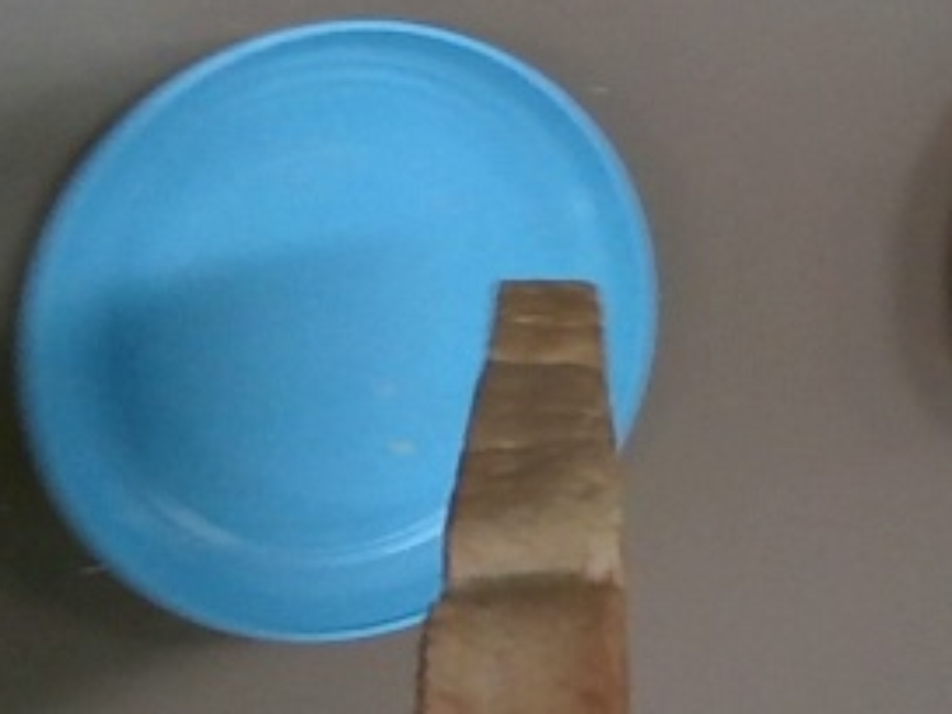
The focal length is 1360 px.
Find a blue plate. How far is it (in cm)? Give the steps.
Position in the image: (267, 264)
Opposite edges: (82, 534), (570, 103)
Size in the image = √((570 - 82)² + (534 - 103)²) = 651 px
Physical size ≈ 19.9 cm
Distance from the camera = focal length × physical size / size in the image = 1360 × 19.9 / 651 = 41.6 cm
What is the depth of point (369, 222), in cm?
43.3
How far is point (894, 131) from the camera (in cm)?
52.4
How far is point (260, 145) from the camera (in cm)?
40.8
